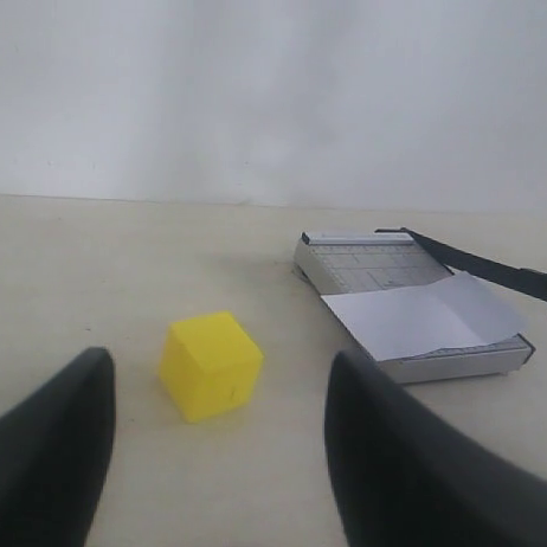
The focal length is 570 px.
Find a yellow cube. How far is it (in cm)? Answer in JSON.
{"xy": [212, 361], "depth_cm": 45.8}
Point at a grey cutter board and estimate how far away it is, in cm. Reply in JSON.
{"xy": [341, 263], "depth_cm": 68.2}
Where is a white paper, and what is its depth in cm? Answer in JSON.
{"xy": [451, 313], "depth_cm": 64.2}
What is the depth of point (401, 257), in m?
0.725
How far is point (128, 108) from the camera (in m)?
0.693
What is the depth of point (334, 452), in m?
0.113
